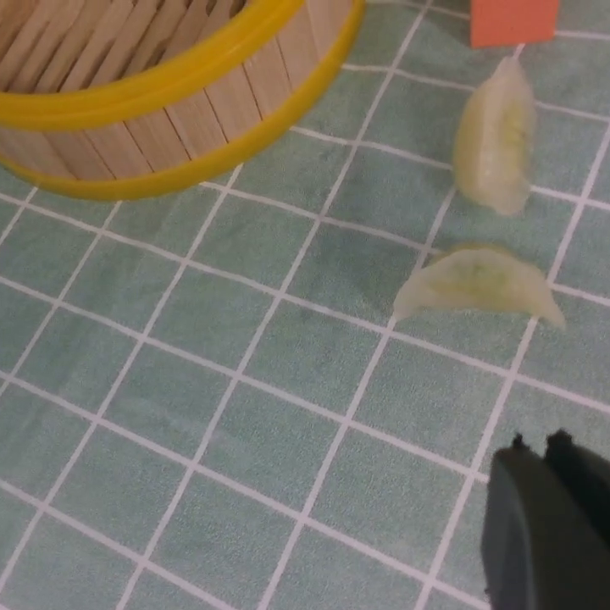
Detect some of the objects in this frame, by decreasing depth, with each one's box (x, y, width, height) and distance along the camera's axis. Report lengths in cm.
pale green fruit wedge: [452, 58, 84, 157], 30.1 cm
pale green fruit wedge: [394, 244, 171, 84], 28.0 cm

